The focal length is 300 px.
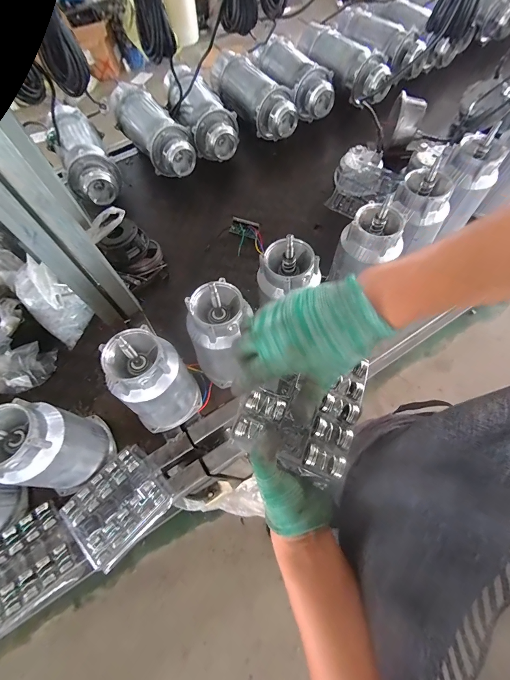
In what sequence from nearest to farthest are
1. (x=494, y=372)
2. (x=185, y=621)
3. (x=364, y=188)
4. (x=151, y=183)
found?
(x=364, y=188) → (x=151, y=183) → (x=185, y=621) → (x=494, y=372)

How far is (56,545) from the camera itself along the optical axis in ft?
1.744

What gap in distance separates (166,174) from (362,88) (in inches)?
28.30

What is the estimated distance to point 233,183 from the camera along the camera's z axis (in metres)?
0.975

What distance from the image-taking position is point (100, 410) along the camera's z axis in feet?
2.130

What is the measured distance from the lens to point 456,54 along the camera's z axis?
1.163 m

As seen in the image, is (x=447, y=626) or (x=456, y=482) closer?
(x=447, y=626)

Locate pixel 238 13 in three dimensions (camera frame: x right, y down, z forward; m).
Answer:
(-0.037, -0.747, 0.688)

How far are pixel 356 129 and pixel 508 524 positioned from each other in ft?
4.025

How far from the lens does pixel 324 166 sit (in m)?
0.979

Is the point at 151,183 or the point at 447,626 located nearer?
the point at 447,626

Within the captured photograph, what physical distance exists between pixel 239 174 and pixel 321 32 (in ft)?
1.970

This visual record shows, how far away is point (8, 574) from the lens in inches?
20.76

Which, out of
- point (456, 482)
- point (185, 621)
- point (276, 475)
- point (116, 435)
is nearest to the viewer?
point (456, 482)

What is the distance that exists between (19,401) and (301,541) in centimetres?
43.3

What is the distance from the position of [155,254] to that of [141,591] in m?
1.267

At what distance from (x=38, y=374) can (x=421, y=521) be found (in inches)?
30.16

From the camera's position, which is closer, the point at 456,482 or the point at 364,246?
the point at 456,482

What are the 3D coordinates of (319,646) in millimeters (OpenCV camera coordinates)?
(59, 278, 273)

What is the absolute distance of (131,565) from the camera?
1212 millimetres

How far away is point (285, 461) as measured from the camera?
0.313 meters

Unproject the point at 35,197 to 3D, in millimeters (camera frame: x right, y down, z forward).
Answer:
(-318, -206, 436)

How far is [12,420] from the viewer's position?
1.500ft
